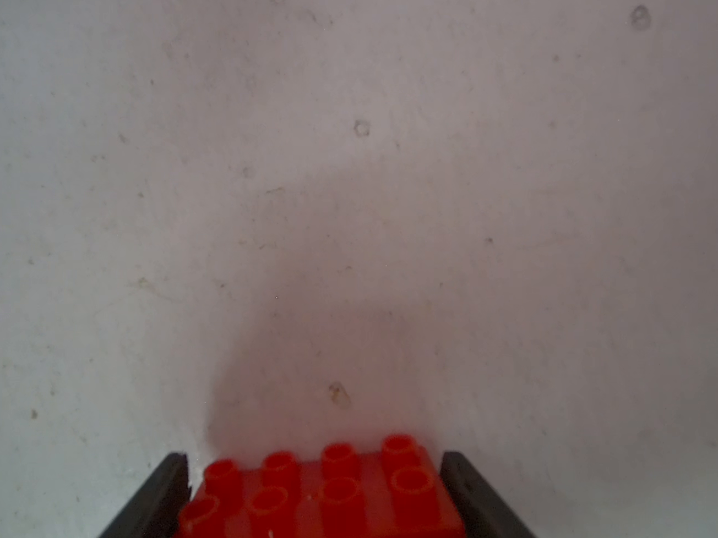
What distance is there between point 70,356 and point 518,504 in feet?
0.438

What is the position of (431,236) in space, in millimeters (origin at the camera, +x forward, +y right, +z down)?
(106, 19, -9)

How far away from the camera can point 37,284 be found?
0.097m

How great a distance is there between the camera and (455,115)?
10.5 centimetres

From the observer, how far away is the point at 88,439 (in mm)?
100

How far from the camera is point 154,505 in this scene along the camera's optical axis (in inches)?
2.79

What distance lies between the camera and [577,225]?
4.26 inches

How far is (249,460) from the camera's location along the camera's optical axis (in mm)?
105

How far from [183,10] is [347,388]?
111 millimetres

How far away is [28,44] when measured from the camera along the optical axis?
94 mm

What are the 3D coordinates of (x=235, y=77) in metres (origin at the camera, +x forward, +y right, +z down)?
(0.100, -0.035, -0.051)

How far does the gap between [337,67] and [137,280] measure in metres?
0.080

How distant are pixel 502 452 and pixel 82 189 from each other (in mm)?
138

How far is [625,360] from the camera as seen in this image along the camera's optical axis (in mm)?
111

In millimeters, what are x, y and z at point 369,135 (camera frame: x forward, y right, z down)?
(103, 2, -35)

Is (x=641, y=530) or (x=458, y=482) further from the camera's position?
(x=641, y=530)

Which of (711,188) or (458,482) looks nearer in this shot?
(458,482)

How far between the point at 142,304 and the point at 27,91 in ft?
0.221

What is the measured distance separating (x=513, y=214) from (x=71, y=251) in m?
0.125

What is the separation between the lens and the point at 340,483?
0.289 feet
